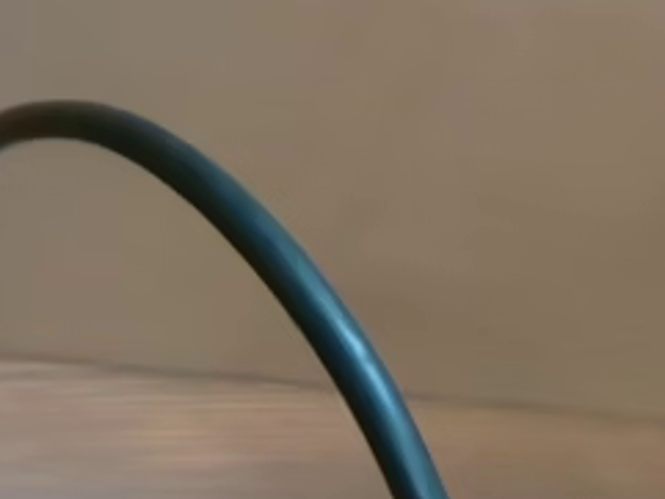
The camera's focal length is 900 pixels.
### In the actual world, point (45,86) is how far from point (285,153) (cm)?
14.3 cm

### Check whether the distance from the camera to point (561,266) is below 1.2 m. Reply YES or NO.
YES

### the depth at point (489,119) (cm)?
59.8 cm

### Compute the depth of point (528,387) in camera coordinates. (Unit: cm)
84.1 cm

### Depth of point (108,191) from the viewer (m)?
0.582 m

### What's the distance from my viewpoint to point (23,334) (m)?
0.656 m

